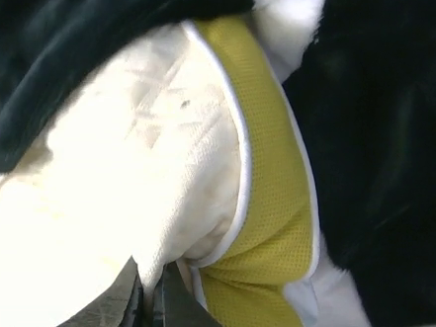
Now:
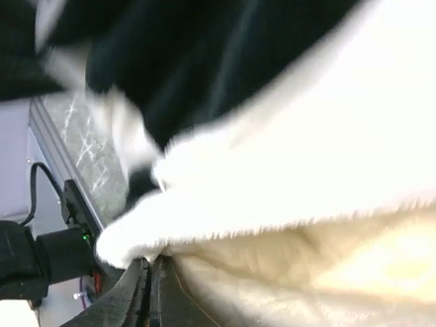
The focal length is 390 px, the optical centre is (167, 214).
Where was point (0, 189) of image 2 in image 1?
out of view
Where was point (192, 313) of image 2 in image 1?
on the gripper
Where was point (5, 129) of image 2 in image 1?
out of view
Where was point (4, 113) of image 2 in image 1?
out of view
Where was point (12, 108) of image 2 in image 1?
out of view
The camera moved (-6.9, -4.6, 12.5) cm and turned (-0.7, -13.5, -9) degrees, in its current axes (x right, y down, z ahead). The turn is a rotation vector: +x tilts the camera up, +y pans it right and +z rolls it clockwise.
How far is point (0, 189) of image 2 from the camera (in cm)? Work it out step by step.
In image 1: out of view, so can't triangulate
Depth by eye ≈ 74.5 cm
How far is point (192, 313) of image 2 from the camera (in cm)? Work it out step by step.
In image 1: it moves with the camera, so can't triangulate
Depth by eye ≈ 8.8 cm
